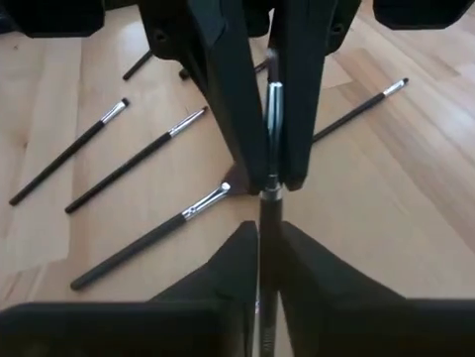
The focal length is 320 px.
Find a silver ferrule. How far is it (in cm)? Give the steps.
Position in the image: (218, 193)
Opposite edges: (184, 218), (229, 185)
Size in pixels = √((229 − 184)² + (218 − 185)²) = 56 px
Physical size ≈ 4.1 cm
Depth = focal length × physical size ÷ size in pixels = 320 × 4.1 ÷ 56 = 23.4 cm
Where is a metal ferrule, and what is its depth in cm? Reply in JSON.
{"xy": [119, 107], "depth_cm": 31.7}
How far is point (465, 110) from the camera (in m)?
0.274
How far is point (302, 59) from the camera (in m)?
0.081
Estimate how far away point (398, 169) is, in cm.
24.1
